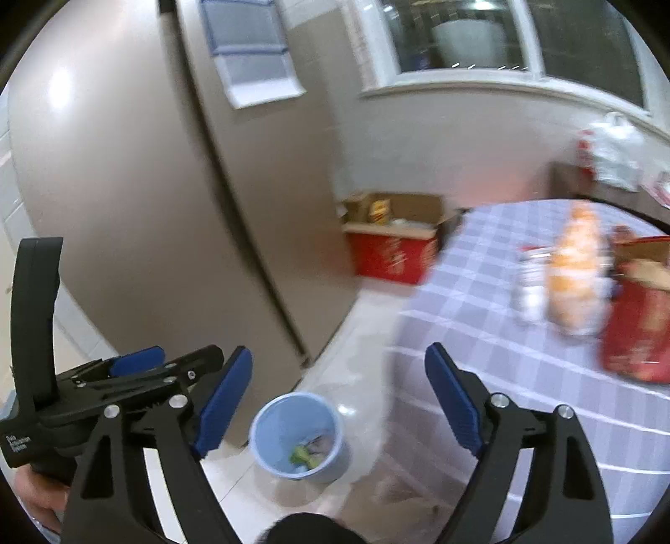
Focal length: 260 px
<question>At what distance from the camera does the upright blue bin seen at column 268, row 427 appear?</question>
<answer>63.3 centimeters or so.</answer>
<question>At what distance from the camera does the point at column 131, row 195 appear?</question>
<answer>37.2 centimeters or so.</answer>
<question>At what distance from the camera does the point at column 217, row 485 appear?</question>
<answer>63.9 centimeters or so.</answer>
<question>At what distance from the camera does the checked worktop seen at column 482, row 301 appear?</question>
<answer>19.8 centimeters or so.</answer>
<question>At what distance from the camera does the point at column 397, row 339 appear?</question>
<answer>20.2 centimeters or so.</answer>
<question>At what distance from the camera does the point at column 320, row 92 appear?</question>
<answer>106.3 centimeters or so.</answer>
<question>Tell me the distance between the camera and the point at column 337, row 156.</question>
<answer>Approximately 128.2 centimeters.</answer>
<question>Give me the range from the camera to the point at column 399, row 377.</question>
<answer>Approximately 18.6 centimeters.</answer>
